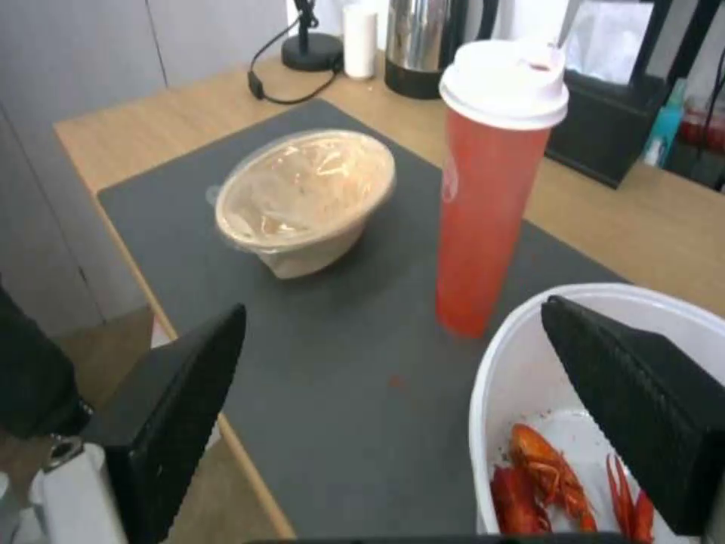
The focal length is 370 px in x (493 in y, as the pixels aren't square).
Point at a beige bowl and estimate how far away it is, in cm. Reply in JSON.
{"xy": [295, 205], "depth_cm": 44.3}
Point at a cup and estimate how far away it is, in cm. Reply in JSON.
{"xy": [504, 93], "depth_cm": 24.3}
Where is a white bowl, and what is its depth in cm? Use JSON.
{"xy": [522, 382], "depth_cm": 27.6}
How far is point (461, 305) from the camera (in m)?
0.35
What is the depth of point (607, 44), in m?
0.54
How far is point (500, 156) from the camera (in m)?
0.26
